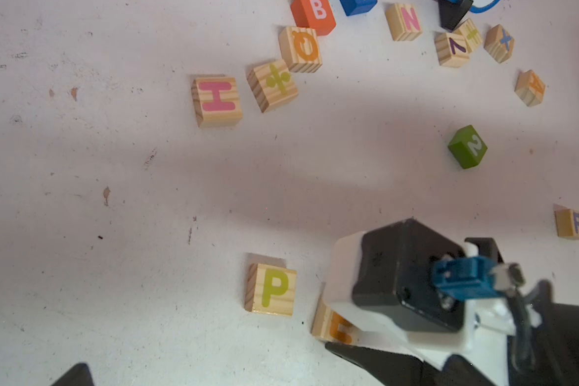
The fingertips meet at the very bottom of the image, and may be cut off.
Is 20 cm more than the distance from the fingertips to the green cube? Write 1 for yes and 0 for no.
0

